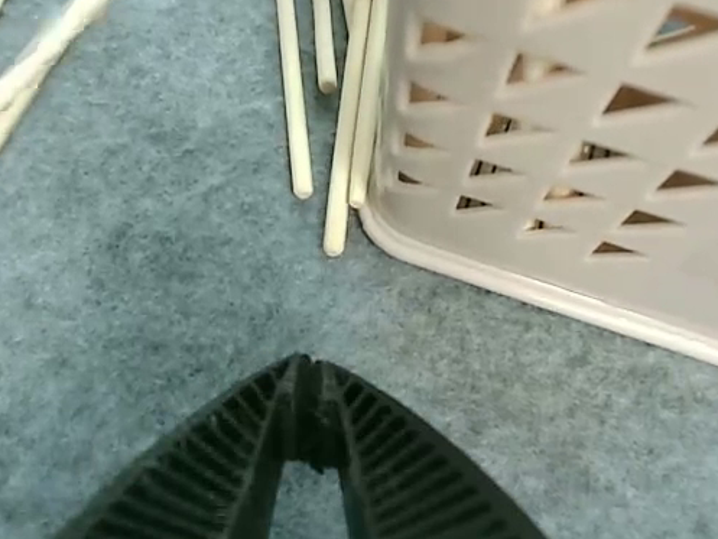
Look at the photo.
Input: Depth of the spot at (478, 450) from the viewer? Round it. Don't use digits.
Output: sixteen centimetres
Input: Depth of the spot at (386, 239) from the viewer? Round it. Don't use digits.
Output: seventeen centimetres
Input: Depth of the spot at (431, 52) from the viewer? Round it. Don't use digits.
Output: eleven centimetres
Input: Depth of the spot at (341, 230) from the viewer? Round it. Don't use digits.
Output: eighteen centimetres
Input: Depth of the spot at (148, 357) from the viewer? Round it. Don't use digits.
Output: sixteen centimetres
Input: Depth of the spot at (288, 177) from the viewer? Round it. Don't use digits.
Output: nineteen centimetres
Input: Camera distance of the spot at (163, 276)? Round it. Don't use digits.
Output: seventeen centimetres
